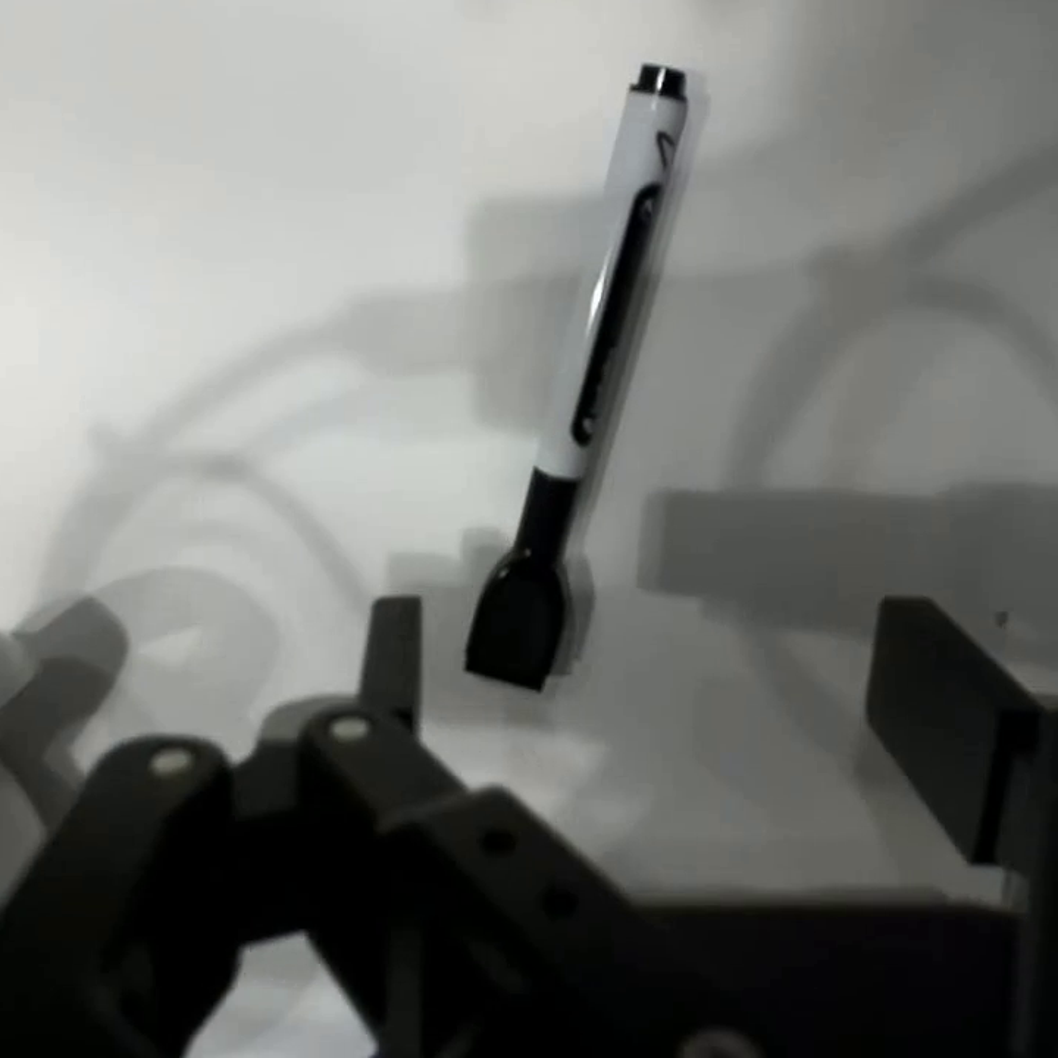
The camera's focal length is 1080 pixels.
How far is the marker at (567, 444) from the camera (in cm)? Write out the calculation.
Actual size: about 12.2 cm
Edge pixels: (503, 679), (672, 69)
Size in pixels = sqrt((672 - 503)^2 + (679 - 69)^2) = 633 px
Distance = focal length * actual size / size in pixels = 1080 * 12.2 / 633 = 20.8 cm
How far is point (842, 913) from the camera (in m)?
0.095
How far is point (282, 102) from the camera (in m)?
0.205
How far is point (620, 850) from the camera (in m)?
0.246
